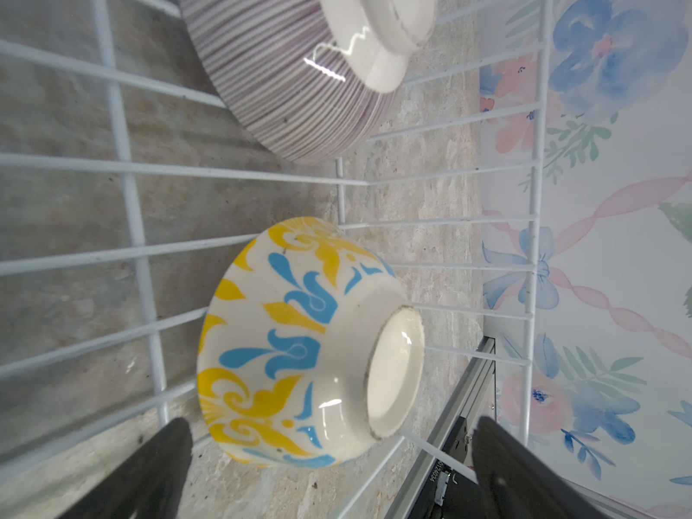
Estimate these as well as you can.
- Please tell me the depth of the yellow-blue bowl at column 296, row 341 as seen from the camera.
a: 10 cm
b: 18 cm
- a
- Range to the spot at column 370, row 233?
a: 24 cm
b: 41 cm
c: 15 cm
- a
- Which one is closer up, the spot at column 84, row 35 or the spot at column 597, row 437?
a: the spot at column 597, row 437
b: the spot at column 84, row 35
- b
- Let me know the depth of the spot at column 8, row 123.
a: 9 cm
b: 5 cm
- a
- For this image, determine the depth of the spot at column 531, row 23.
a: 106 cm
b: 46 cm
c: 69 cm
d: 30 cm
- b
